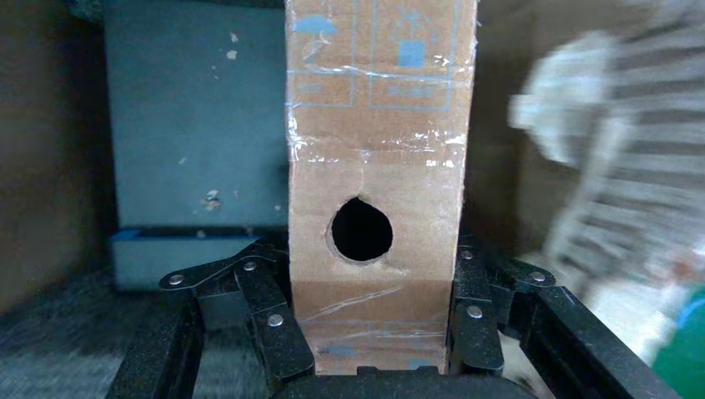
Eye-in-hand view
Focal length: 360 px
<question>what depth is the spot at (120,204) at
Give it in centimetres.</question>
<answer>26.0 cm</answer>
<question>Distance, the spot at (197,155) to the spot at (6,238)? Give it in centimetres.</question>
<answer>11.9 cm</answer>
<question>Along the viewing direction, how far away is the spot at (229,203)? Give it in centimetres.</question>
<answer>26.6 cm</answer>
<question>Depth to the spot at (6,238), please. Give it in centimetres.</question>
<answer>21.4 cm</answer>
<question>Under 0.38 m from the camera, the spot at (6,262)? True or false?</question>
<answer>True</answer>
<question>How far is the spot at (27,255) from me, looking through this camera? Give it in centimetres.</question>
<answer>22.7 cm</answer>
